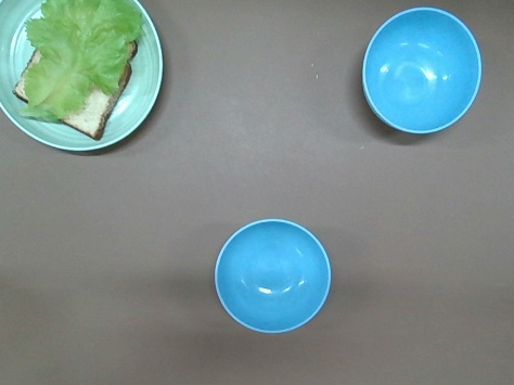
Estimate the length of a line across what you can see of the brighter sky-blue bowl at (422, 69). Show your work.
True span: about 13.4 cm
Edges: (361, 71), (482, 71)
Span in pixels = 482 - 361 = 121 px
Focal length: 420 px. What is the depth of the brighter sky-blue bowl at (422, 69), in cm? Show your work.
Depth = focal length * true span / span in pixels = 420 * 13.4 / 121 = 46.5 cm
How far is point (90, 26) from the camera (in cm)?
46.6
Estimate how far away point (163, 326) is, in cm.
54.4
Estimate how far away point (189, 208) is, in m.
0.523
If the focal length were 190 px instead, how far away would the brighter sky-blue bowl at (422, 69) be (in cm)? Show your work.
Depth = focal length * true span / span in pixels = 190 * 13.4 / 121 = 21.0 cm
